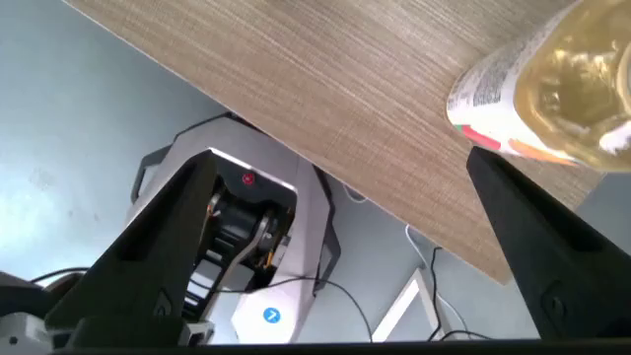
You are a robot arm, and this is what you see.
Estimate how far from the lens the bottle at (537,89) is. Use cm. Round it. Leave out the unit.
12

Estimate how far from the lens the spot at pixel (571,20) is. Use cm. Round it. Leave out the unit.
12

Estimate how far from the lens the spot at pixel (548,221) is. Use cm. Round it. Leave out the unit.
8

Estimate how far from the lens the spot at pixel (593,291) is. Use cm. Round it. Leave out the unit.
6

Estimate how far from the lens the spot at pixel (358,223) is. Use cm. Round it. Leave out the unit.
109

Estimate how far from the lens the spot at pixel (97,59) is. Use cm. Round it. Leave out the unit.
105

